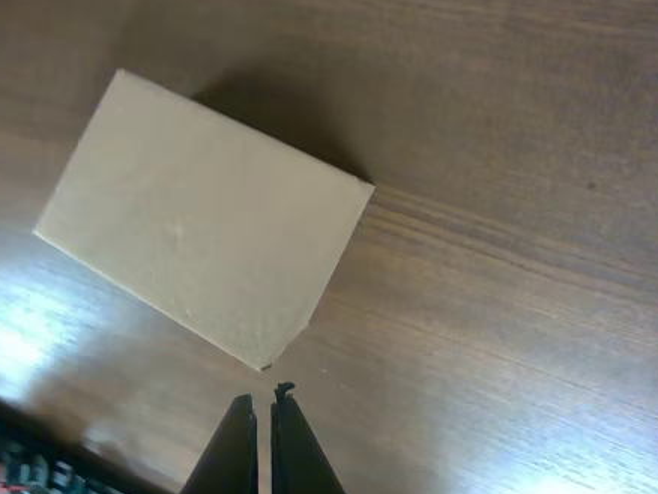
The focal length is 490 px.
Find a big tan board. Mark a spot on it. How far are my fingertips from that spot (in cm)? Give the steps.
Where the fingertips would meet: at (265, 419), depth: about 9.5 cm
Big tan board: at (199, 210), depth: about 32.6 cm
Forward = object depth - fingertip depth = 32.6 - 9.5 = 23.1 cm
Right of the fingertips: about -4.4 cm
Down from the fingertips: about -5.5 cm
Distance = sqrt(forward^2 + right^2 + down^2) = sqrt(23.1^2 + (-4.4)^2 + (-5.5)^2) = 24.1 cm
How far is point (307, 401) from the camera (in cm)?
43.4
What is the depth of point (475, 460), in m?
0.392
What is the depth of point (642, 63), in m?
0.338
